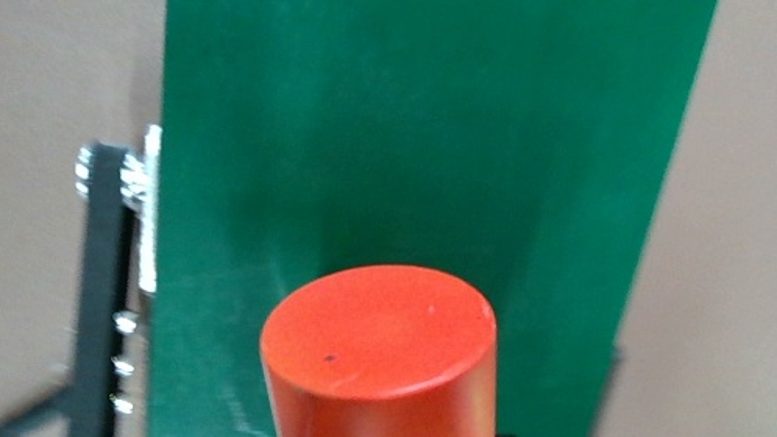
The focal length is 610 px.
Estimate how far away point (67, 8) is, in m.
0.199
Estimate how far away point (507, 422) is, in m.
0.211
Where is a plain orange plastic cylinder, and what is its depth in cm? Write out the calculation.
Position in the image: (378, 355)
Endpoints: (278, 435), (493, 435)
Apparent size = 493 - 278 = 215 px
Physical size ≈ 4.2 cm
Depth = focal length × physical size / apparent size = 610 × 4.2 / 215 = 11.9 cm
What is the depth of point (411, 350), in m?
0.112
